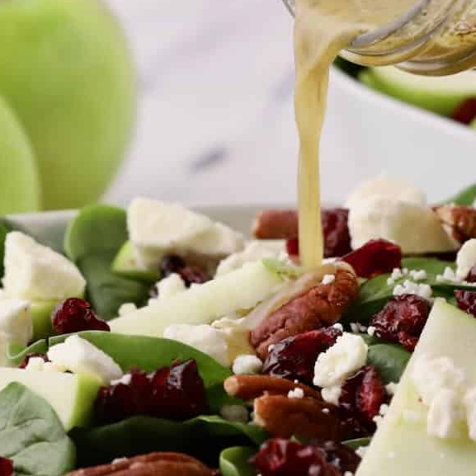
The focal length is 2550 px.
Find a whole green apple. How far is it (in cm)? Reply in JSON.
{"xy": [13, 55], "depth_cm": 73.1}
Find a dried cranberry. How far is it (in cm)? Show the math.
Location: (153, 395)
Edge pixels: (96, 404), (204, 386)
Span in pixels = sqrt((204 - 96)^2 + (404 - 386)^2) = 109 px
Real span ≈ 2.0 cm
Distance = focal length * real span / span in pixels = 2550 * 2.0 / 109 = 46.8 cm
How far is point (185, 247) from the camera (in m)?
0.552
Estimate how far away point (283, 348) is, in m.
0.486
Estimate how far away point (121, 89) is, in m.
0.757
